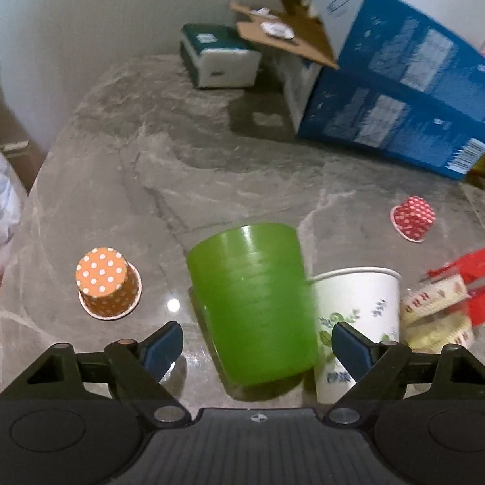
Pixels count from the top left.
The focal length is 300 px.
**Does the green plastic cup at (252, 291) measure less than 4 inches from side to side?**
Yes

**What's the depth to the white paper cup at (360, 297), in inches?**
Approximately 6.3 inches

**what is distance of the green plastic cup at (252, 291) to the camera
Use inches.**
Approximately 5.9 inches

